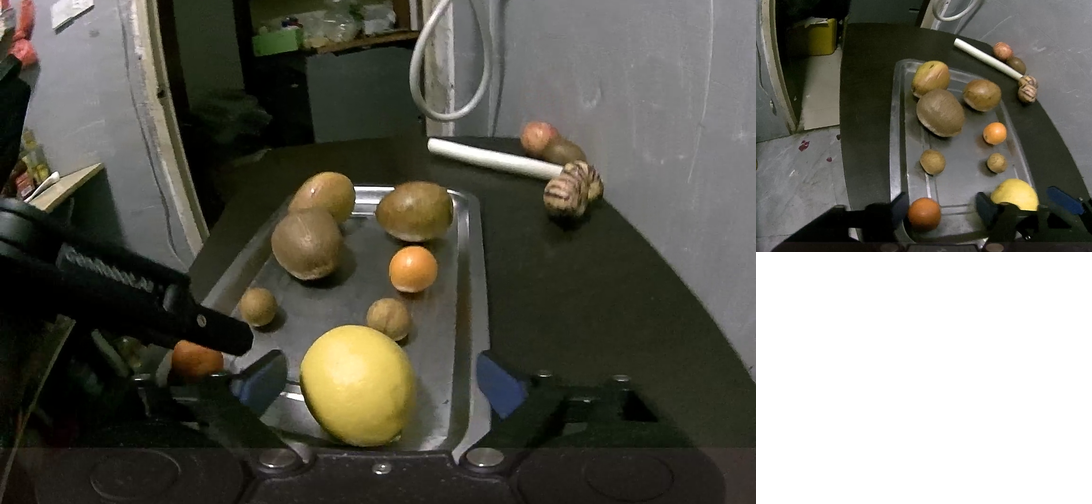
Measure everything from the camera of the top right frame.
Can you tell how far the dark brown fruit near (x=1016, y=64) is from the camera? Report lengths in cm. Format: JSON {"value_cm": 42.7}
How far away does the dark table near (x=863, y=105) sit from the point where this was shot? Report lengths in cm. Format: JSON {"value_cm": 22.0}
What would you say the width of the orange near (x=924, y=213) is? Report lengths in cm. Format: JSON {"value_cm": 3.1}
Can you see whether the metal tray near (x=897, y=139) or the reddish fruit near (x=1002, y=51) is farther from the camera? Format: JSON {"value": "reddish fruit"}
